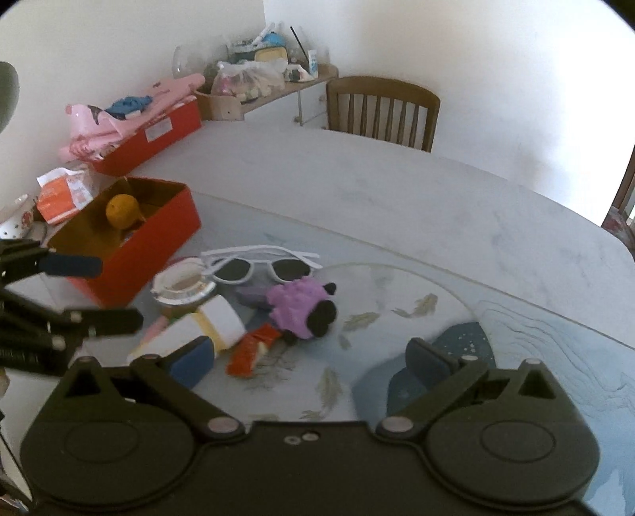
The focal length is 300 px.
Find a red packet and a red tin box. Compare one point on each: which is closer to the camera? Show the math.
Red packet: pixel (251, 351), depth ≈ 23.4 cm
Red tin box: pixel (158, 237), depth ≈ 32.0 cm
Compare the depths: 23.4 < 32.0
Closer to the camera: red packet
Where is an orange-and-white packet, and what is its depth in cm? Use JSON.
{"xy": [61, 195], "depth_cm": 41.5}
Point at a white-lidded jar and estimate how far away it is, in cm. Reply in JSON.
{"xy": [181, 284], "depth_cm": 27.6}
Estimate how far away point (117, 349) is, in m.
0.26
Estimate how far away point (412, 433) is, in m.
0.05
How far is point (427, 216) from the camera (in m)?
0.37
